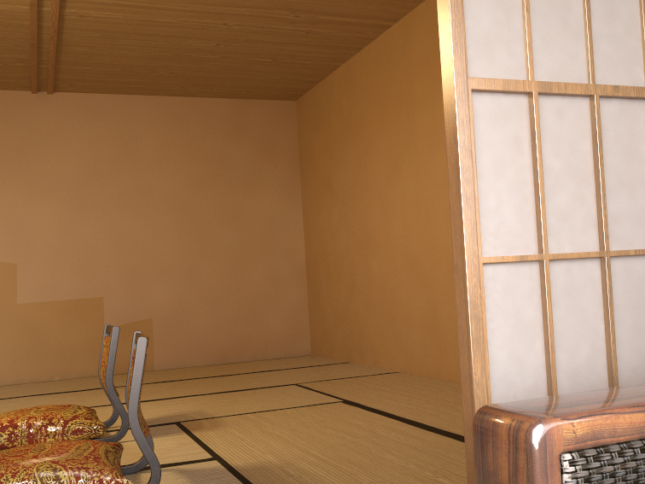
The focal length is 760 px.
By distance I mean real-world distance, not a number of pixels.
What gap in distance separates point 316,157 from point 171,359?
228 cm

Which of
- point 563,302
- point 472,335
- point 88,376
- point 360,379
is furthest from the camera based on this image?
point 88,376

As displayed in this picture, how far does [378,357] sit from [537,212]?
4.69m

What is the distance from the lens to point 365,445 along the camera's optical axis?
124 inches

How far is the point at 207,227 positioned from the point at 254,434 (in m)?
3.82

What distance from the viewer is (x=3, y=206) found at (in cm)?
651

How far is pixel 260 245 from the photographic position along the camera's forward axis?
23.9 ft

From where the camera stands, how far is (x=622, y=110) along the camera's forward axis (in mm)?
3063

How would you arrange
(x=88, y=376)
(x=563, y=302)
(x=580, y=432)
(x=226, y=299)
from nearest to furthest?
(x=580, y=432) < (x=563, y=302) < (x=88, y=376) < (x=226, y=299)

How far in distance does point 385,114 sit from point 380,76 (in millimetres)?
302

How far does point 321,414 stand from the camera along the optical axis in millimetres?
3956

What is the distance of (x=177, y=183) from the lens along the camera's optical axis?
277 inches

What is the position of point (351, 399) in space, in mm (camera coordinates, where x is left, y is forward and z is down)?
(-167, 4381, 921)

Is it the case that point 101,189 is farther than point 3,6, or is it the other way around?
point 101,189

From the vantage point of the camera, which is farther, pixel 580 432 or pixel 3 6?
pixel 3 6

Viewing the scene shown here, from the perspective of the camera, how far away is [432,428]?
3.38m

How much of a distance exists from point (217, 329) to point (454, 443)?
4.29 m

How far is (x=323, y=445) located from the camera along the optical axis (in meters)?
3.19

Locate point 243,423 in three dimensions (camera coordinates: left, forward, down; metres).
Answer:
(0.40, 3.83, 0.92)

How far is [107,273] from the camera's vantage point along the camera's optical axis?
676 cm

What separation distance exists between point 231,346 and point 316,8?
3356 mm

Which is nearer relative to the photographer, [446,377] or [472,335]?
[472,335]

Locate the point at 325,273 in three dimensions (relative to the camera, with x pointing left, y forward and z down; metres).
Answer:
(-0.03, 6.92, 0.29)
